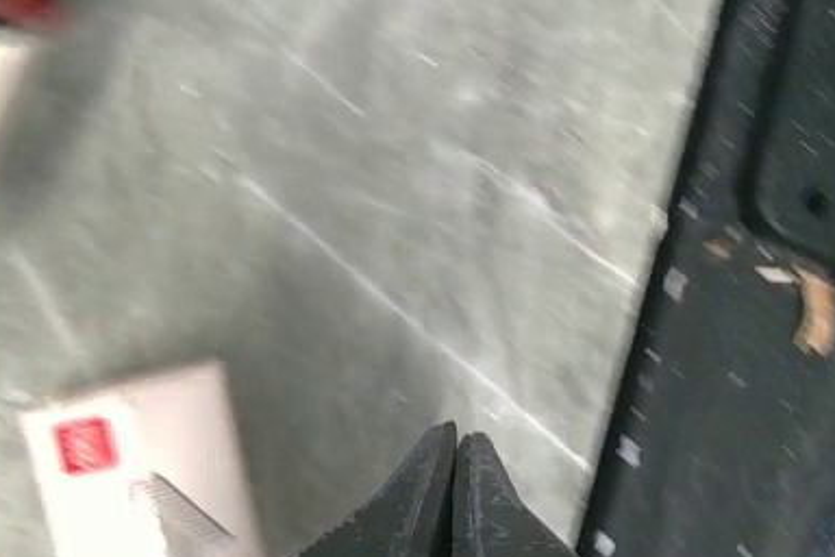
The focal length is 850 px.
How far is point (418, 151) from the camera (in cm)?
16.8
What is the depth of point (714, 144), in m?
0.189
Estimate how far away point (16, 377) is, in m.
0.144
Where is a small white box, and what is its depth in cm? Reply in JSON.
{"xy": [138, 458], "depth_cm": 13.6}
